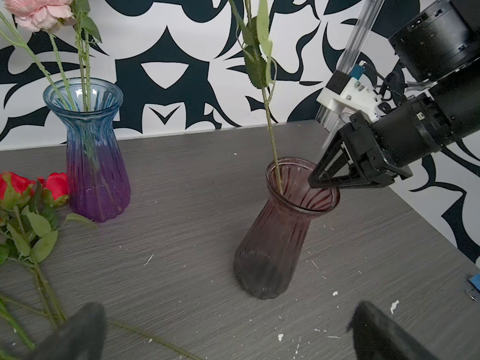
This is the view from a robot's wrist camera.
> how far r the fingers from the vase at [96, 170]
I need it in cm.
It measures 39.1 cm.
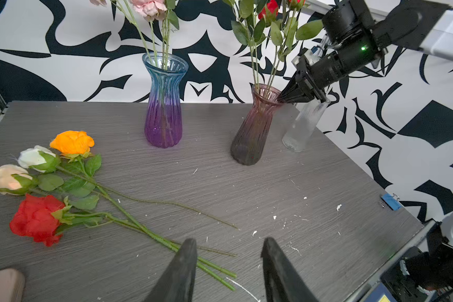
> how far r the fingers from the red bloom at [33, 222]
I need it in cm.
It measures 34.9 cm.
